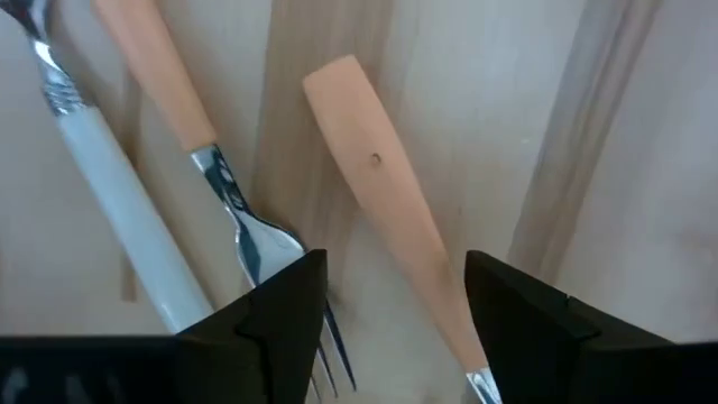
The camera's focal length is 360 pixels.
Operator: How far is the white-handled fork at 112,213 from me, looking through this camera? (Unit: centimetres)
Robot: 12.3 centimetres
Operator: point 373,74 further from lens than point 104,256
Answer yes or no.
Robot: no
Operator: For this image, determine the depth of point 49,97. (Unit: centimetres)
Robot: 11.6 centimetres
